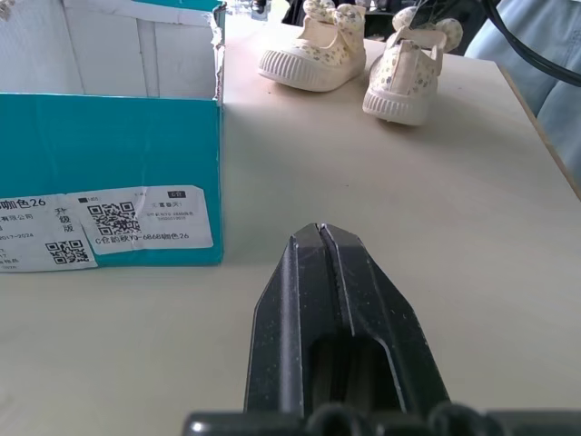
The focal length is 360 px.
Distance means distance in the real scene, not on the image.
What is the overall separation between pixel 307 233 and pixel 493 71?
0.609m

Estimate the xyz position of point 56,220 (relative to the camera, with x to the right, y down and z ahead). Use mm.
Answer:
(-90, 0, 136)

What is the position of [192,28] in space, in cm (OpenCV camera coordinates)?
(-7.2, -14.3, 26.3)

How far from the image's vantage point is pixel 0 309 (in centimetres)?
14.2

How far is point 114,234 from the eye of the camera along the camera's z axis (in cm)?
14.4

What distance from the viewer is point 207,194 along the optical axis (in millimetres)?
134

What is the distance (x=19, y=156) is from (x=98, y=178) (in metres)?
0.025

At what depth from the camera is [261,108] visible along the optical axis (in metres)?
0.307

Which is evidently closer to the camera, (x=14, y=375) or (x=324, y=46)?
(x=14, y=375)

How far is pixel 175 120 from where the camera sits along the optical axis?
0.374 feet

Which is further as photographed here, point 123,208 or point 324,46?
point 324,46

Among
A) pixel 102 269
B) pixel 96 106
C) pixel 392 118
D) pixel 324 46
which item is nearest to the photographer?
pixel 96 106

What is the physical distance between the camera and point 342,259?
7.2cm

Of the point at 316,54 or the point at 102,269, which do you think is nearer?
the point at 102,269

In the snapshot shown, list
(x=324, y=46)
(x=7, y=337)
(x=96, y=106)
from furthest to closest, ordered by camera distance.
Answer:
(x=324, y=46), (x=7, y=337), (x=96, y=106)

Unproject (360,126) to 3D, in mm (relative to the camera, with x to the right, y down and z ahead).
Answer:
(60, -80, 304)

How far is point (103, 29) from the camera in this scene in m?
0.253

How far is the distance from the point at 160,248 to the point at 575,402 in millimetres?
177

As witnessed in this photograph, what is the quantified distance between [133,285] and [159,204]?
4.7cm

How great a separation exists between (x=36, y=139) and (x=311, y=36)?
1.028ft

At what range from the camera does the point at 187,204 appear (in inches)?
5.35

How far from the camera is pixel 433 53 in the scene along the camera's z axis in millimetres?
301

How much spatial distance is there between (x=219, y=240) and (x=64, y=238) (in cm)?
6.1
